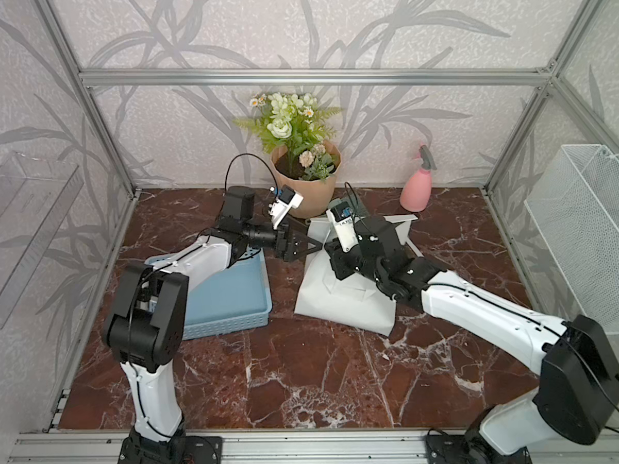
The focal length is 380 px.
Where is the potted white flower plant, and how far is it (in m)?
(296, 129), 0.943 m
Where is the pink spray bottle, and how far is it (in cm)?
(416, 196), 114.6 cm
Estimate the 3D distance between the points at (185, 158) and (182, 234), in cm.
24.7
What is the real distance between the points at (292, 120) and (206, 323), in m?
0.524
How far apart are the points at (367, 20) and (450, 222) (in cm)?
62.6
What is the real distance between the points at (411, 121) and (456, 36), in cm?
24.9
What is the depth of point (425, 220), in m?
1.161
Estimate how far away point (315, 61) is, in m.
0.959
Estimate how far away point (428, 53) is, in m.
0.944
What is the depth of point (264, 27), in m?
0.895
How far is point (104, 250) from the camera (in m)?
1.133
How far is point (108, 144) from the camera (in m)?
1.100
